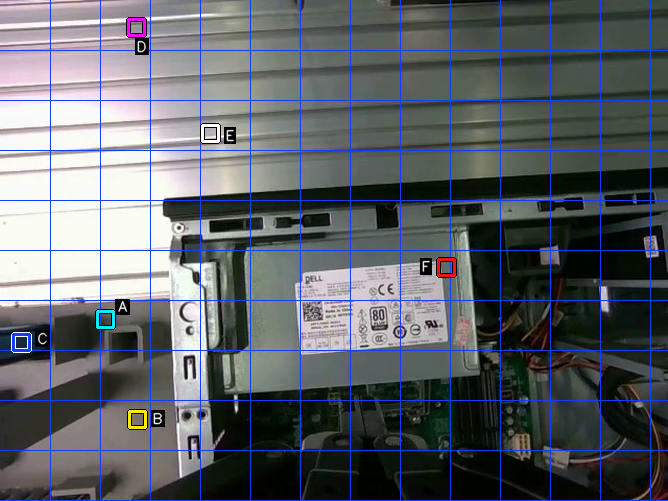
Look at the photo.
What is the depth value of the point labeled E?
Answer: 38.1 cm
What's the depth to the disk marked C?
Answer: 29.9 cm
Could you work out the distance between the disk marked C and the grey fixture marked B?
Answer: 11.6 cm
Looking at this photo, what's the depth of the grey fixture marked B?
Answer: 36.1 cm
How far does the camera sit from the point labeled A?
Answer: 36.6 cm
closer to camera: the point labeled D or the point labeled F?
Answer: The point labeled F
